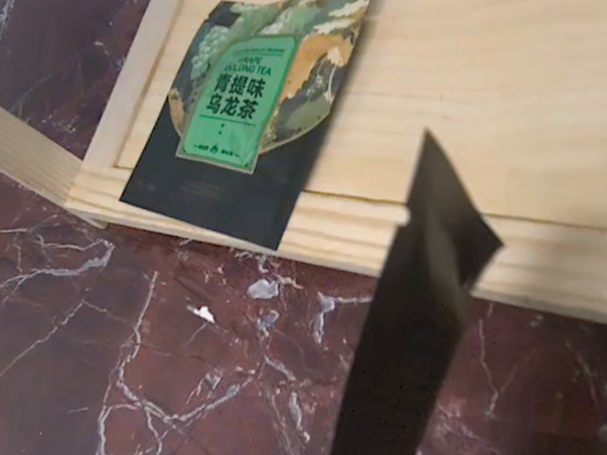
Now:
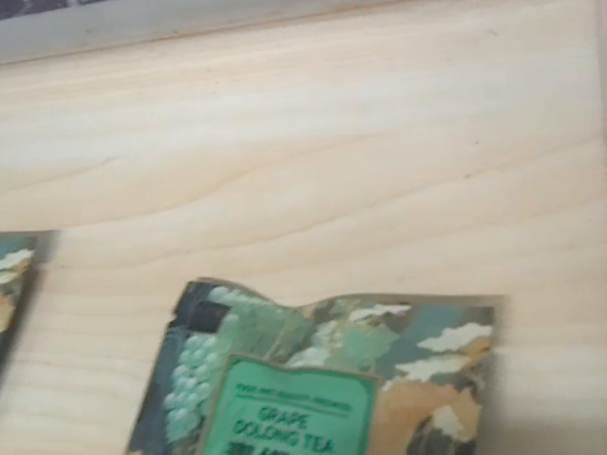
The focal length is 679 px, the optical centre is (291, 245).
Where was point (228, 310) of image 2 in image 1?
moved
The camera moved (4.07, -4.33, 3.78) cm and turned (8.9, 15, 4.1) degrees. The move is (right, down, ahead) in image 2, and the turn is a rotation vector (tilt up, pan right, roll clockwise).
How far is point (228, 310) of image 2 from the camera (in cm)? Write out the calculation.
Same point in image 1: it moved, so can't triangulate
Depth ≈ 16.7 cm
